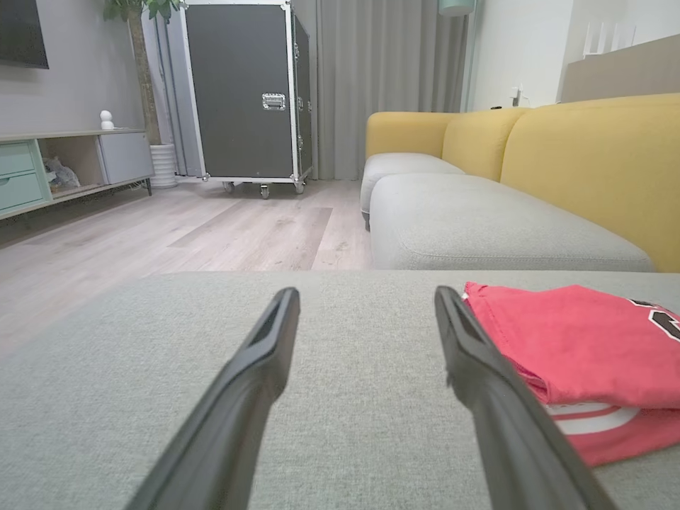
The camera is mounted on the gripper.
[request] Camera distance of pixel (x=448, y=311)?
a: 0.2 ft
b: 0.6 ft
c: 1.1 ft
d: 0.3 ft
[reply] d
[request] Need depth of pixel (x=60, y=149) from the camera.
a: 11.2 ft
b: 7.5 ft
[reply] b
[request] Tell me how far into the scene pixel (x=360, y=27) sits, measured from the camera.
a: 17.5 ft
b: 6.6 ft
c: 4.0 ft
d: 10.7 ft
[reply] d
[request] How far back from pixel (x=642, y=57) is pixel (x=251, y=177) along the optical axis?
a: 3.6 ft
b: 5.0 ft
c: 7.1 ft
d: 9.9 ft
[reply] b
[request] I want to know how far pixel (x=341, y=171) is from the camera.
a: 4.2 ft
b: 2.5 ft
c: 12.2 ft
d: 7.2 ft
[reply] c
[request] dist pixel (x=341, y=171) to pixel (x=360, y=27)?
a: 8.6 ft
b: 4.4 ft
c: 1.1 ft
d: 2.2 ft
[reply] b
[request] Quick check: how far is pixel (x=60, y=149) from pixel (x=448, y=311)?
a: 4.7 ft
b: 9.6 ft
[reply] b
